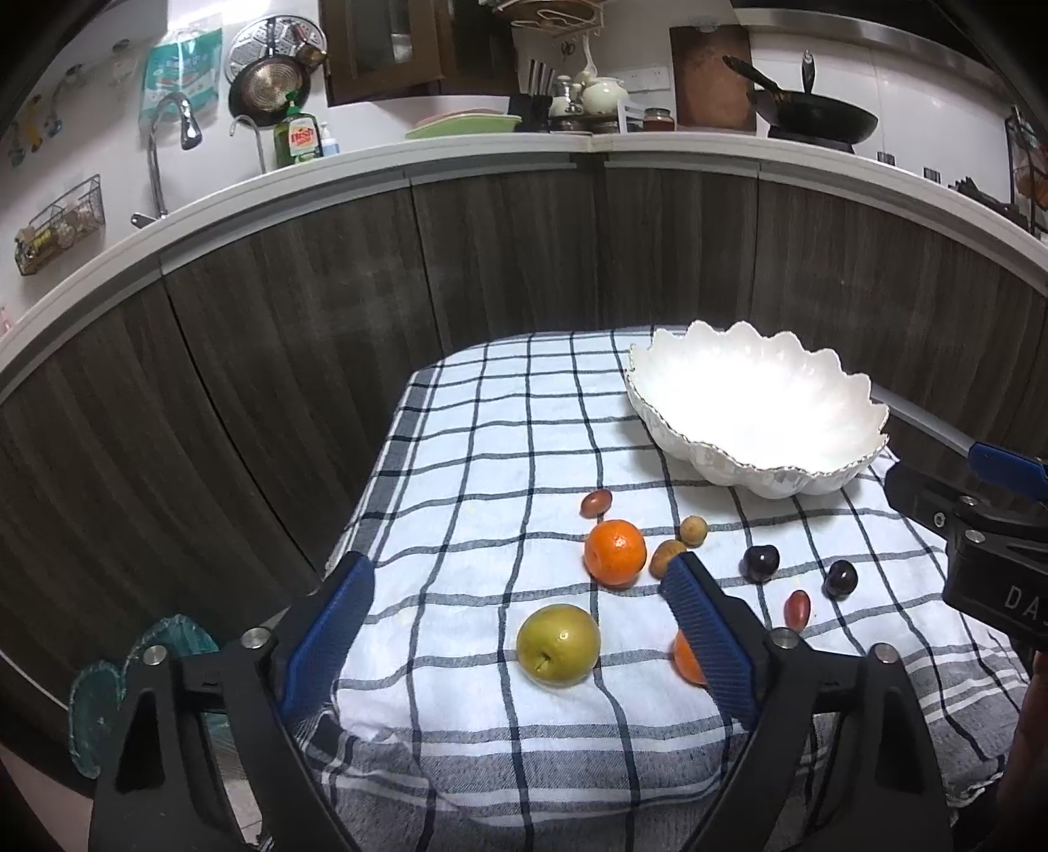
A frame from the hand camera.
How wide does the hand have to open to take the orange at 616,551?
About 1.6 in, judging by the image.
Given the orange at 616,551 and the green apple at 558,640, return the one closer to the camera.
That's the green apple.
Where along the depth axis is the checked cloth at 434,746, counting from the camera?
Close to 6.7 in.
